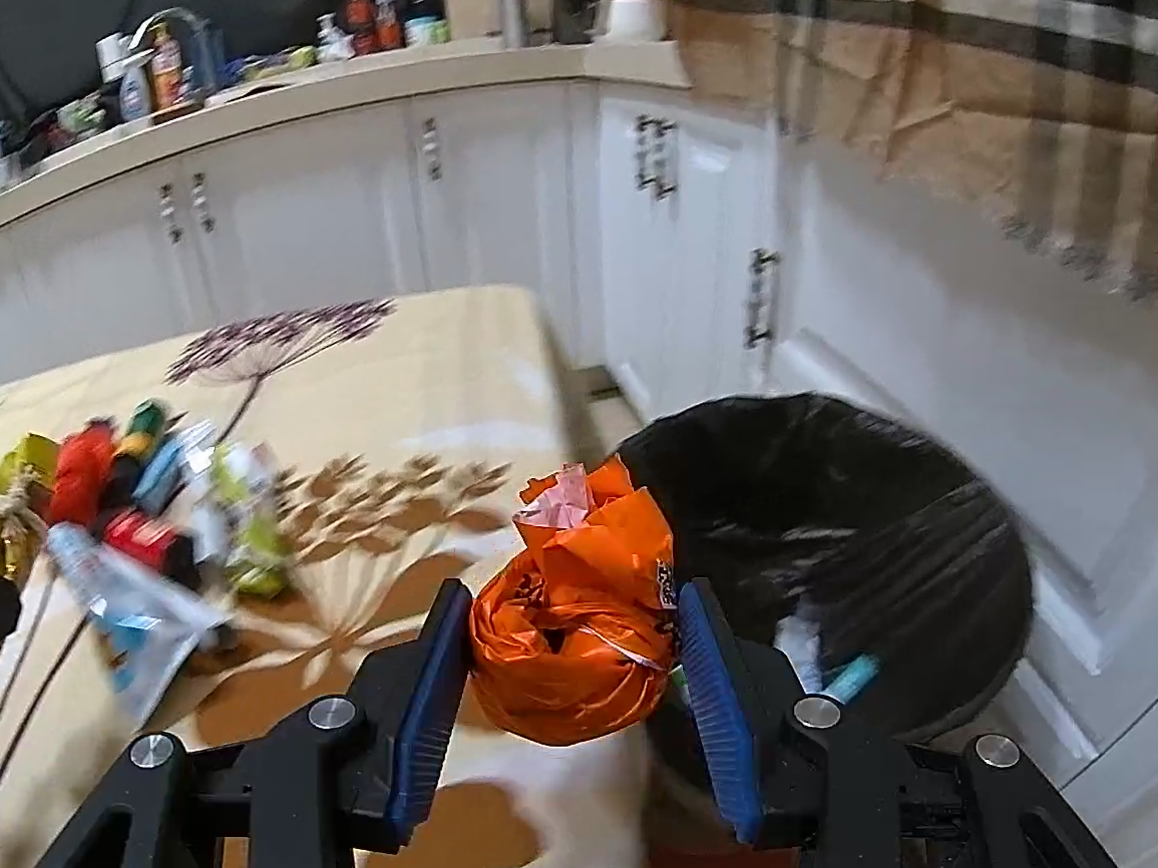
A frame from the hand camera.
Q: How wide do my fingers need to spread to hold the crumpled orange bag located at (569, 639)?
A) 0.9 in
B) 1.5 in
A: B
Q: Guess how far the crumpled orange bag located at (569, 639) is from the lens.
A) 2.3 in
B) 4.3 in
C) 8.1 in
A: B
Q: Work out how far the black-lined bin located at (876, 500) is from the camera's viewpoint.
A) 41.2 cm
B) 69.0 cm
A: A
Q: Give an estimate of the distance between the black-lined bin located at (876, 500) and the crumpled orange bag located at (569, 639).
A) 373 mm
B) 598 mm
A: A
